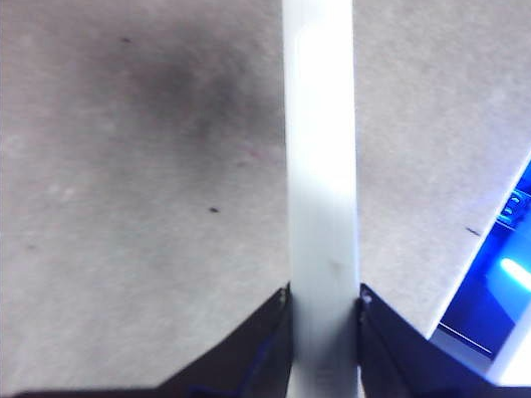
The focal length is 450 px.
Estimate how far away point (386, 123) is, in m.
0.28
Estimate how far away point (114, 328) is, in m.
0.30
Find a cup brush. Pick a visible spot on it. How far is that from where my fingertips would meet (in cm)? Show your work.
Where the fingertips would meet: pixel (328, 317), depth ~ 12.3 cm
Cup brush: pixel (318, 167), depth ~ 11.4 cm
Ahead = object depth - fingertip depth = 11.4 - 12.3 = -0.9 cm
Right of the fingertips ~ -0.3 cm
Down from the fingertips ~ -4.0 cm
Total distance = sqrt(ahead**2 + right**2 + down**2) = sqrt((-0.9)**2 + (-0.3)**2 + (-4.0)**2) = 4.1 cm
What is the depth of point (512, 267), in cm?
78.1
